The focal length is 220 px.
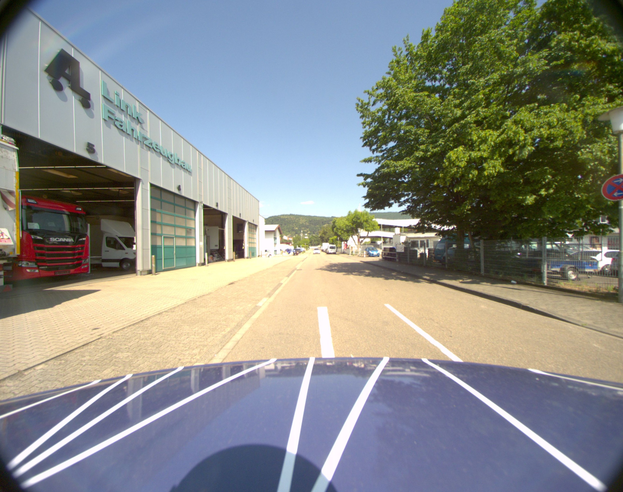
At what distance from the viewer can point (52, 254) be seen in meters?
8.55

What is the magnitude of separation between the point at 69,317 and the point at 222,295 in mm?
3531

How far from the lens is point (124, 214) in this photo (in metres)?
33.8

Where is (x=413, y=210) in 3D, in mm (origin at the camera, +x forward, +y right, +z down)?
(15438, 7077, -2646)

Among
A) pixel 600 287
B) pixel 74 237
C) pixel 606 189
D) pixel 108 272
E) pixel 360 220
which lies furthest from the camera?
pixel 360 220

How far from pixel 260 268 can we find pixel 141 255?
7.86 m

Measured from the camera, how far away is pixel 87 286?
28.1ft

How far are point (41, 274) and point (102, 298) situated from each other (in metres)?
3.85

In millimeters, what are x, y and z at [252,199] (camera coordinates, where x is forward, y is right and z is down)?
(29461, -8151, -6622)

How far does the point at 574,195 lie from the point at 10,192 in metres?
13.9

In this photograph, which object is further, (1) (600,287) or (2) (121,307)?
(1) (600,287)

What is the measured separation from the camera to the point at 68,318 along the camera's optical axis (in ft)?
16.2

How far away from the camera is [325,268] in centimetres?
1554

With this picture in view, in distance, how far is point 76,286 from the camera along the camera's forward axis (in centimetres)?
865

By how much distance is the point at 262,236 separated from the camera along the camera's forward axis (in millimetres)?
34690

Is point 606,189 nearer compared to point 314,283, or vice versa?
point 606,189

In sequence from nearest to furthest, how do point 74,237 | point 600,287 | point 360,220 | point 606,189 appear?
point 606,189, point 600,287, point 74,237, point 360,220

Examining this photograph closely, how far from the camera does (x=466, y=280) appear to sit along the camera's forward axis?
27.6 ft

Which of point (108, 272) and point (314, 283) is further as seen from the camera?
point (108, 272)

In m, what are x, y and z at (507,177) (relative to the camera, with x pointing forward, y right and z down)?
(7.56, 6.73, -2.46)

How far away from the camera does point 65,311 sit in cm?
544

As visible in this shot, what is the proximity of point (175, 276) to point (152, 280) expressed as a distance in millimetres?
1305

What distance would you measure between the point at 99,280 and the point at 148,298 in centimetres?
581
